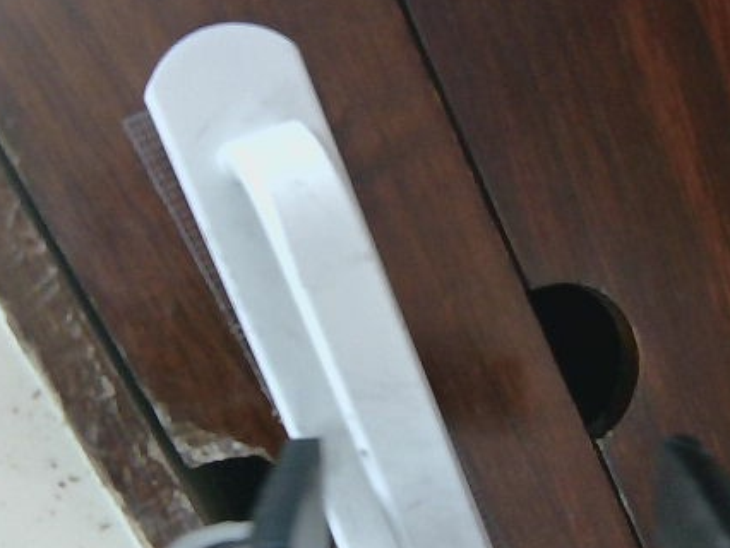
nearer the camera? the spot at pixel <511, 29> or the spot at pixel <705, 526>
1) the spot at pixel <705, 526>
2) the spot at pixel <511, 29>
1
Does the spot at pixel <189, 184> sit beyond the 0.08 m mark from the camera?
1) No
2) Yes
2
Tell me the distance from the viewpoint to the spot at pixel <79, 500>.
1) 0.17 m
2) 0.33 m
1
What's the z-distance of the spot at pixel <581, 88> from the camera?
1) 0.62 m
2) 0.33 m
3) 0.17 m
4) 0.09 m
3
